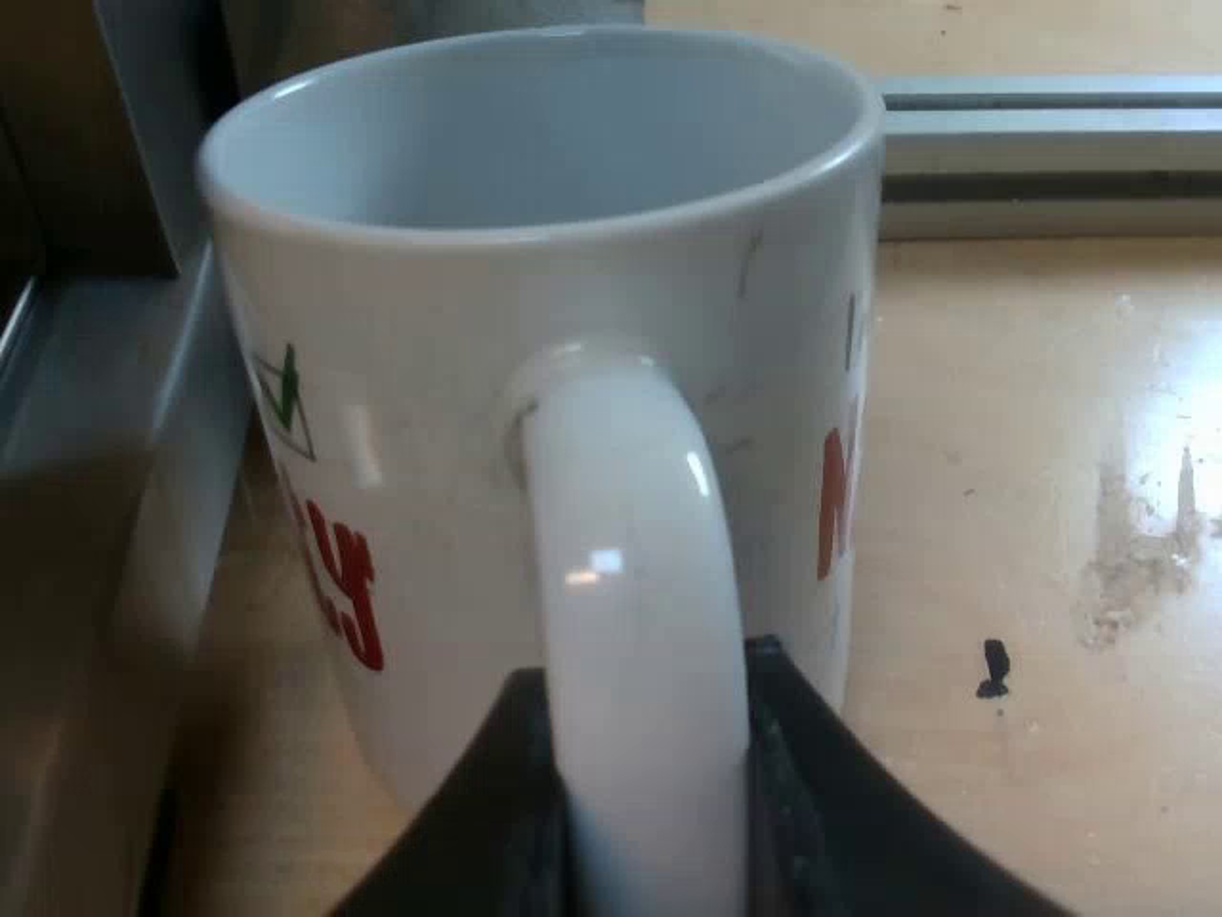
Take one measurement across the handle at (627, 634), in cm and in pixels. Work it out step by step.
Actual size ≈ 1.6 cm
Opposite edges: (547, 643), (740, 623)
Size in pixels = √((740 − 547)² + (643 − 623)²) = 194 px
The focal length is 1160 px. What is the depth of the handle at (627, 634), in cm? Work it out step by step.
Distance = focal length × actual size / size in pixels = 1160 × 1.6 / 194 = 9.6 cm
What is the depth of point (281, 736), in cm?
19.6
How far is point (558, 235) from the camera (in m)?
0.109
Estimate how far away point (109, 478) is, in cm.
16.5
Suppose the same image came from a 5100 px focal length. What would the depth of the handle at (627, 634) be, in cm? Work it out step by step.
Distance = focal length × actual size / size in pixels = 5100 × 1.6 / 194 = 42.1 cm
